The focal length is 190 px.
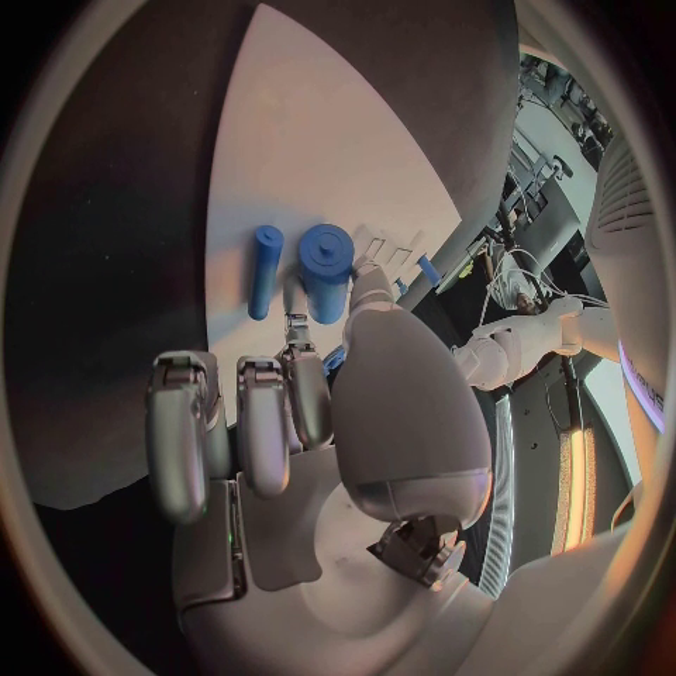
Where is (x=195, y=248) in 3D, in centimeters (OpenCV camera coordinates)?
(-6.5, -3.4, 7.3)

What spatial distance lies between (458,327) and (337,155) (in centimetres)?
294.7

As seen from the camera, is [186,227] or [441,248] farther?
[441,248]

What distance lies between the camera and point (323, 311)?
137 millimetres

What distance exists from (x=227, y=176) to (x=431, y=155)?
0.15 meters

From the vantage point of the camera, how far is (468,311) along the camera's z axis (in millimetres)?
2262

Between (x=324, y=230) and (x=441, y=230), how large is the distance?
9.49 inches

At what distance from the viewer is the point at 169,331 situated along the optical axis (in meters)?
0.09

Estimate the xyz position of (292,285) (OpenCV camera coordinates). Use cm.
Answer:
(-2.7, -2.8, 12.6)

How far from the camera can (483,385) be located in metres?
0.30

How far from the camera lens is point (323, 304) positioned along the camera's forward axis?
130mm

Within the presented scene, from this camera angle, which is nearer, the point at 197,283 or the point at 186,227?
the point at 186,227

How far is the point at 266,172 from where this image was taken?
0.07 meters

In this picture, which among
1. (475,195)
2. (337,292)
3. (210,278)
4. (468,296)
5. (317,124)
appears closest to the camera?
(317,124)

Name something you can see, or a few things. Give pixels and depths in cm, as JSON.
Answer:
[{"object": "slimmer blue pin", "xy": [265, 269], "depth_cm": 8.9}, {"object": "collar", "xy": [327, 269], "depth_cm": 10.8}]

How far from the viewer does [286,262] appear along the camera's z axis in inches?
4.66

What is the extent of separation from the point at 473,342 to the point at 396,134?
14.28 inches

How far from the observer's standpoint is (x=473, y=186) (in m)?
0.21
